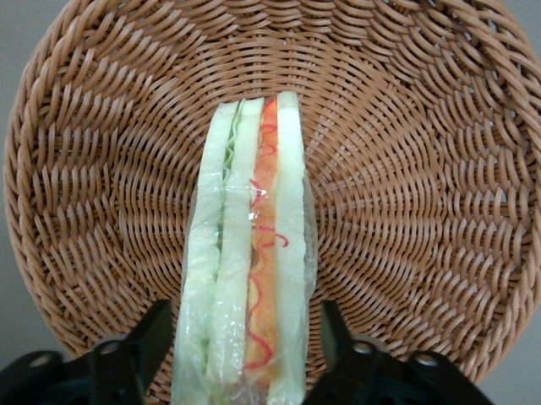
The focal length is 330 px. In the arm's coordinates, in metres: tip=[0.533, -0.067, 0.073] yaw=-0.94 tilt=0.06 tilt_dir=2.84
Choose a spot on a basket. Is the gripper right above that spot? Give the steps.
Basket: at (419, 92)
Going straight down, the gripper lands at: (248, 311)
Error right in the image ≈ 0.097 m
Error up in the image ≈ 0.110 m
Image right, in the arm's axes = (cos(yaw), sin(yaw)) = (cos(-0.94), sin(-0.94)) = (0.590, -0.808)
Image up, in the arm's axes = (-sin(yaw), cos(yaw)) = (0.808, 0.590)
Move = error right × image right + error up × image up = 0.097 × (0.590, -0.808) + 0.110 × (0.808, 0.590) = (0.146, -0.013) m
New position = tip + move = (0.533, -0.067) + (0.146, -0.013) = (0.679, -0.080) m
Distance to move = √(0.146² + (-0.013)²) = 0.147 m
Lined up (within 0.02 m)? 0.147 ≥ 0.02, so no
